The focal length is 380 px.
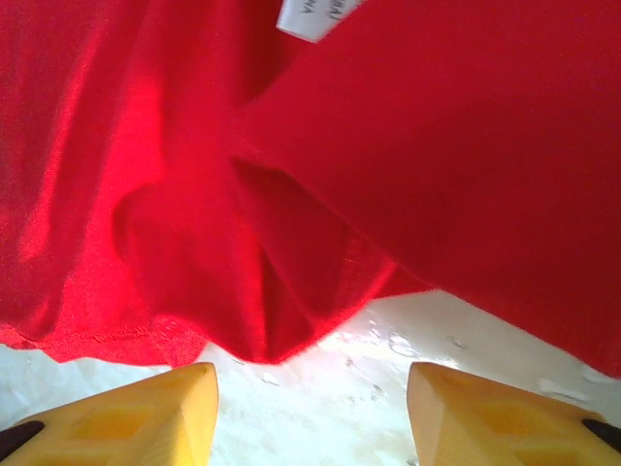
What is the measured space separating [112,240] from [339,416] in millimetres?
118

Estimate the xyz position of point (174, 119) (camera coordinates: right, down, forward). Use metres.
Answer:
(-0.049, -0.042, 0.136)

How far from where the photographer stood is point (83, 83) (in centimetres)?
15.7

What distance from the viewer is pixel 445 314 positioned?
10.3cm

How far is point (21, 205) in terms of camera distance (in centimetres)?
20.9

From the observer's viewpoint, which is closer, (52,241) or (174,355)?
(174,355)

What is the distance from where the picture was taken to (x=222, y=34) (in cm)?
10.8

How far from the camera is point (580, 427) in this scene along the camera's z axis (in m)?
0.061

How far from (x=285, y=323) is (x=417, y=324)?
3.8 cm

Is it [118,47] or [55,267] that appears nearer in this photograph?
[118,47]

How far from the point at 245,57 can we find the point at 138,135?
0.056 metres

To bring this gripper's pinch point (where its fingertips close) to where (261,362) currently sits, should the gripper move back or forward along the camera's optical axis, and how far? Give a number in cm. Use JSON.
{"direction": "forward", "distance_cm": 2.2}

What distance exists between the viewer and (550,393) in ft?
0.304

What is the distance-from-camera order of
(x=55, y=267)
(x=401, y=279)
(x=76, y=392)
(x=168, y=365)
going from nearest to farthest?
(x=401, y=279) → (x=168, y=365) → (x=55, y=267) → (x=76, y=392)

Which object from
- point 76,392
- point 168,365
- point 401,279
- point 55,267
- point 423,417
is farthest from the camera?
point 76,392

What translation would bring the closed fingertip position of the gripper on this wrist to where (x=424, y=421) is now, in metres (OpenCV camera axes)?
(0.024, 0.005, -0.012)

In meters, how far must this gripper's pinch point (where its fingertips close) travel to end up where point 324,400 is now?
0.040

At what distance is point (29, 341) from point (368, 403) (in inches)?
7.73

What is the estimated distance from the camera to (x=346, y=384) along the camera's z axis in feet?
0.403

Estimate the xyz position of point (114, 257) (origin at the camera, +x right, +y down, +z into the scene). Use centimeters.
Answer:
(-8.7, 0.9, 16.9)

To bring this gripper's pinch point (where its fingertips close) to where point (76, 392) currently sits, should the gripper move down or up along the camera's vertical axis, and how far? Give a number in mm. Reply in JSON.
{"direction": "down", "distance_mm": 56}

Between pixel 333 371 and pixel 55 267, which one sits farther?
pixel 55 267

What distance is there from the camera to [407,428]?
0.373ft

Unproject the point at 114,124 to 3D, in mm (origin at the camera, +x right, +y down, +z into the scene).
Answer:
(-73, -42, 140)

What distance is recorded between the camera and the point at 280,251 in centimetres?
10.1

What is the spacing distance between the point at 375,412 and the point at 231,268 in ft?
0.209

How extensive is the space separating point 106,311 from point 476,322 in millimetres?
165
